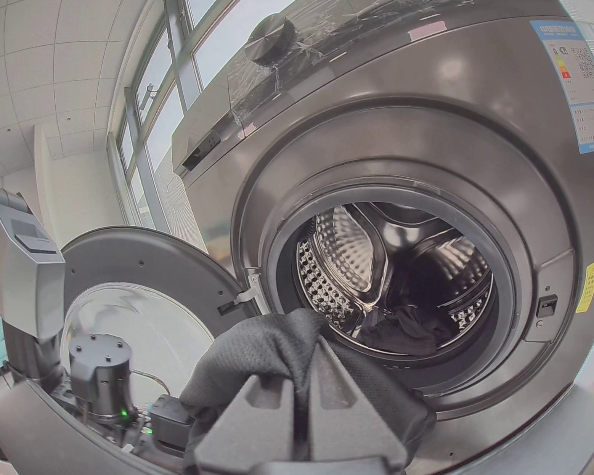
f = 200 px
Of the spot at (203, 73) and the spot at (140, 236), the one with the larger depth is the spot at (203, 73).
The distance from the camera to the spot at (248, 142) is two hundred nineteen millimetres.
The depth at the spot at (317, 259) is five hundred eighty-six millimetres.
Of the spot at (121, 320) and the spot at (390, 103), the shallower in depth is the spot at (390, 103).
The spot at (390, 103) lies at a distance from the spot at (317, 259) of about four hundred eighty-eight millimetres.
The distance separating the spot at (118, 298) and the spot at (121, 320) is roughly thirty-three millimetres.
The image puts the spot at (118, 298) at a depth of two hundred thirty millimetres.
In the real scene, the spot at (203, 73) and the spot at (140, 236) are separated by one thousand five hundred thirty-eight millimetres, point to point.
